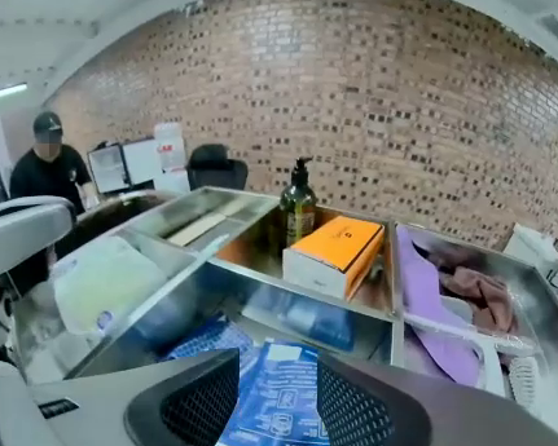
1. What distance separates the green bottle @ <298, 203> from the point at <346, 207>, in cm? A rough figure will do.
224
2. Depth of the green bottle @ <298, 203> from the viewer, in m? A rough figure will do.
0.37
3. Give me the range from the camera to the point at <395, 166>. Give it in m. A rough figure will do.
2.10
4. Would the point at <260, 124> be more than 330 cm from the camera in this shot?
no
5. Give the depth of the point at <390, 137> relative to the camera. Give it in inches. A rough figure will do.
78
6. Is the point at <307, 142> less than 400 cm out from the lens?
yes
